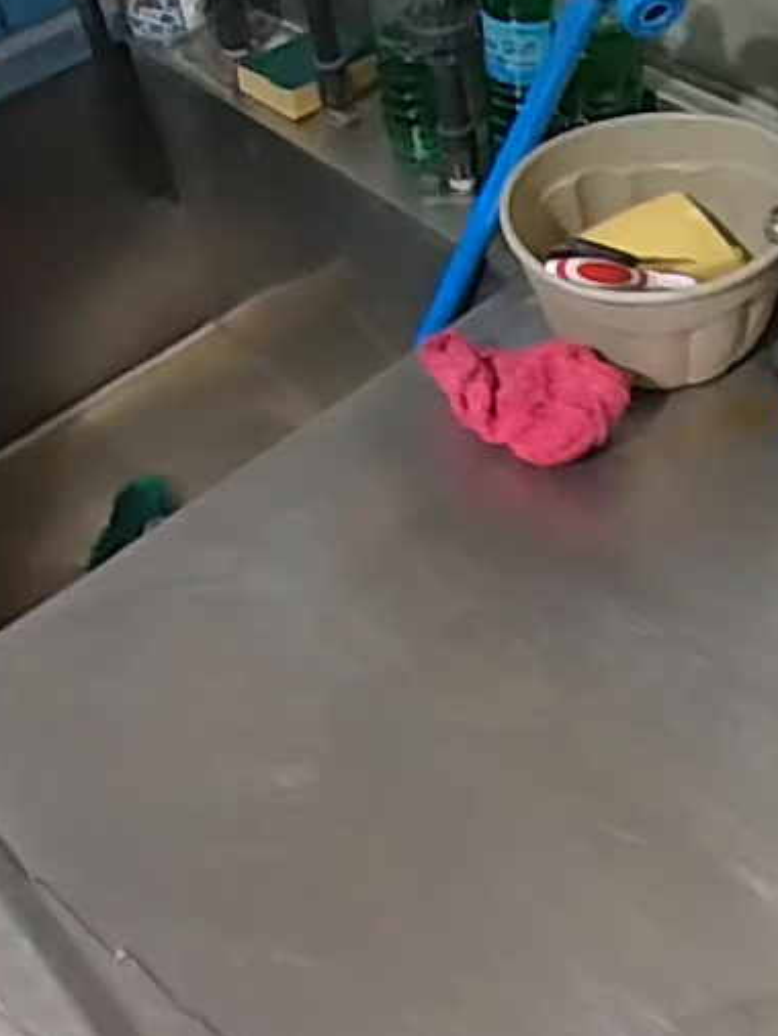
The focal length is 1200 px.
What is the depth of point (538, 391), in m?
0.68
